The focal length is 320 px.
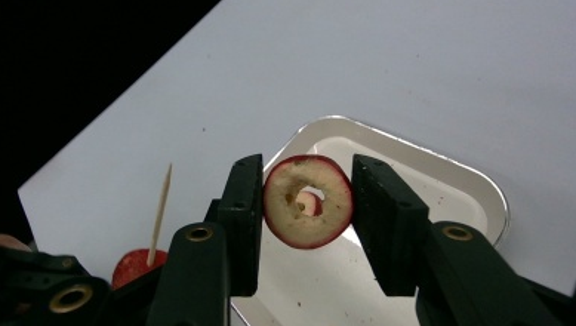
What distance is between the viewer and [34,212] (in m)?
0.38

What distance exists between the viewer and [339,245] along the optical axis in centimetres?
20.6

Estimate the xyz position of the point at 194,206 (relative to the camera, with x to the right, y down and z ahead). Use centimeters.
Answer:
(-8.2, 3.8, 28.1)

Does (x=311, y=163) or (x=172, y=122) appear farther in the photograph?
(x=172, y=122)

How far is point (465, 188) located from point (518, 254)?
42 millimetres

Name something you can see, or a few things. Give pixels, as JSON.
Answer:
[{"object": "skewer", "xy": [160, 211]}]

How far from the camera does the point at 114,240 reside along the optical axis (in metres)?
0.30

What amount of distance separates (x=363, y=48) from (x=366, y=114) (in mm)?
85

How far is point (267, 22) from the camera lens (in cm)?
40.6

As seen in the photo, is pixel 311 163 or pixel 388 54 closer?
pixel 311 163

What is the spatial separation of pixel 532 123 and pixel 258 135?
203 millimetres

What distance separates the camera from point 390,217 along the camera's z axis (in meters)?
0.07

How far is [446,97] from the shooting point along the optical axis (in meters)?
0.24

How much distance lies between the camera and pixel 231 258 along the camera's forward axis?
7.4 centimetres

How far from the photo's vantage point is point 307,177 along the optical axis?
0.08 metres

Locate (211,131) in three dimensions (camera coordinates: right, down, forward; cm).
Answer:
(-8.0, -3.3, 33.1)

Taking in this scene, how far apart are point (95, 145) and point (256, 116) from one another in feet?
0.80

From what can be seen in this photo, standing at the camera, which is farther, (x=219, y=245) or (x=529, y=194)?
(x=529, y=194)
